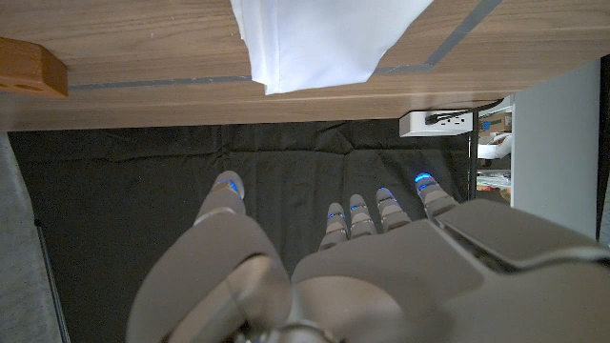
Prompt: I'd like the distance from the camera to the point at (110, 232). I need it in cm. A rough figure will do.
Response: 77

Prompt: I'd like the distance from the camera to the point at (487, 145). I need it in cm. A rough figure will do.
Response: 148

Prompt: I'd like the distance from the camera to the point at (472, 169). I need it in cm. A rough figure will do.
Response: 65

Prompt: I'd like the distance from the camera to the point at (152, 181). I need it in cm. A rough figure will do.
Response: 72

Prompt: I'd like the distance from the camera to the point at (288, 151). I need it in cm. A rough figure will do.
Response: 68

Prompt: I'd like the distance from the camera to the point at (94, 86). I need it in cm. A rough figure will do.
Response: 33

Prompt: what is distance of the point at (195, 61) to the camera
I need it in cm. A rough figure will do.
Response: 26

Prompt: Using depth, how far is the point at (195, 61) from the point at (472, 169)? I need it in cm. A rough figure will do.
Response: 76

